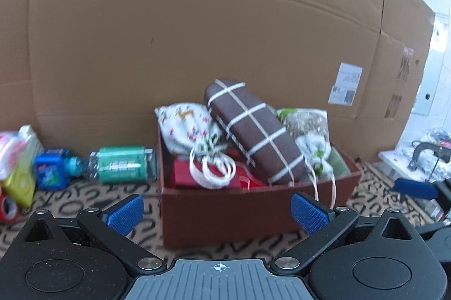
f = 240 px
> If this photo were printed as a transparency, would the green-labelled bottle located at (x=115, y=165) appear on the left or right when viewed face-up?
left
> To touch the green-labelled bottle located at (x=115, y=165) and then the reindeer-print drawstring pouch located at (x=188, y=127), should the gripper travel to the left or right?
right
